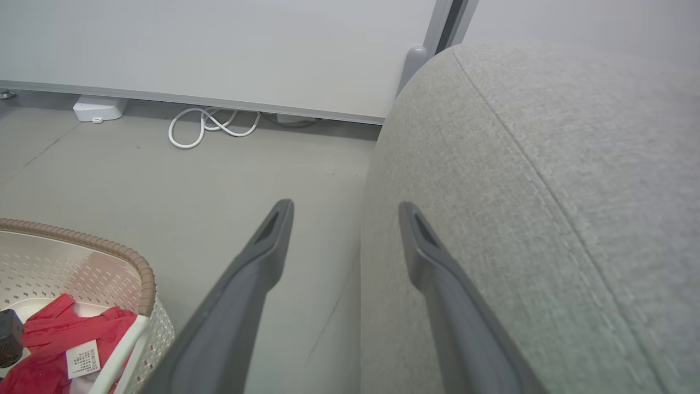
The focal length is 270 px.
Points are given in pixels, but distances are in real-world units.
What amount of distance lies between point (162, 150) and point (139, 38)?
0.716 feet

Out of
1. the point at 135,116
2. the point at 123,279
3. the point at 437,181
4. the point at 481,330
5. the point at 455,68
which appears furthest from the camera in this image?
the point at 135,116

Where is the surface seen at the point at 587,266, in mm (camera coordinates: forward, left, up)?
(83, -77, -23)

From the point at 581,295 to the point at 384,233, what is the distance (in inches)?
5.81

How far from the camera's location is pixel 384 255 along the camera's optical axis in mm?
212

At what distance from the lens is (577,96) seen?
0.14 metres

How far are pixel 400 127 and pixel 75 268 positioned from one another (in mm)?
376

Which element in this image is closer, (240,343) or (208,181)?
(240,343)

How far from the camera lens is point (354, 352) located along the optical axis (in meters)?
0.36

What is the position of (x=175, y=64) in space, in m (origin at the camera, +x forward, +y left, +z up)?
(0.535, 0.353, 0.265)

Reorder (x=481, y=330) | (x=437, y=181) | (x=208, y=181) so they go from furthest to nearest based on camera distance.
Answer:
(x=208, y=181)
(x=437, y=181)
(x=481, y=330)

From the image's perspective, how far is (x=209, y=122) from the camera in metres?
0.65

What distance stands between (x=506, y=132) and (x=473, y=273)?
0.08m

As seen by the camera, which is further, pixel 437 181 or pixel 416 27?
pixel 416 27

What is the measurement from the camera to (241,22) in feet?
1.58

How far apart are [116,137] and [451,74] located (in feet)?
2.32

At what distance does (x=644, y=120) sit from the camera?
118 mm

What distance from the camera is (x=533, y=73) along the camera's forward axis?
0.543 feet

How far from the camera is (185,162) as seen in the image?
0.56 metres

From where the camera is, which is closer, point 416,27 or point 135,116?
point 416,27

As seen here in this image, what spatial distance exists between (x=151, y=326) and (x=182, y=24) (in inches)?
20.53

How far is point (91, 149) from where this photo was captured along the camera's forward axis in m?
0.55

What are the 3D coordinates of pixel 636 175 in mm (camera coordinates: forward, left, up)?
(96, -110, 7)
